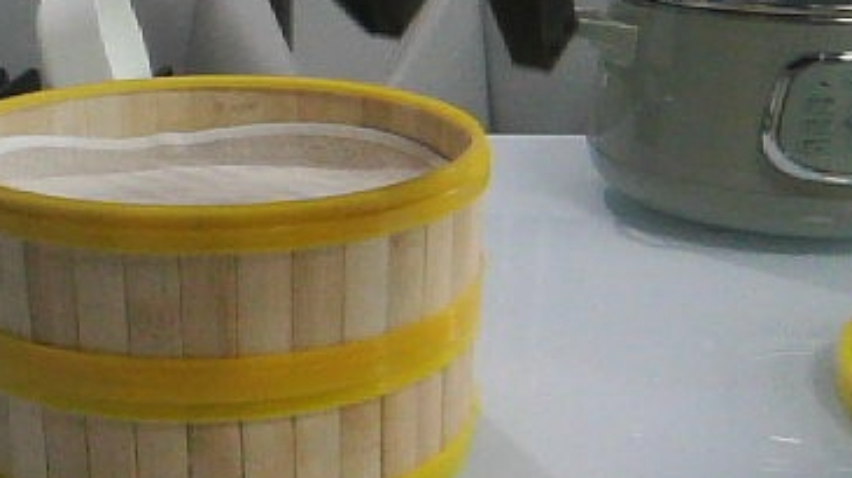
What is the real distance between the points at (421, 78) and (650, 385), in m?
0.570
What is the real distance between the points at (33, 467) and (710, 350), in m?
0.342
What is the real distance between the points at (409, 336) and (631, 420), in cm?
15.4
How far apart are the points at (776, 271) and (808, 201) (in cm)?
4.4
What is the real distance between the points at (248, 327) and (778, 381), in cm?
29.4
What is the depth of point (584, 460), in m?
0.469
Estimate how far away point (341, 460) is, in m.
0.400
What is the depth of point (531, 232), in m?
0.738
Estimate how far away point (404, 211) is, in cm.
37.6
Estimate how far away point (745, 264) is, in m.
0.684
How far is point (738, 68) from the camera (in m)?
0.652
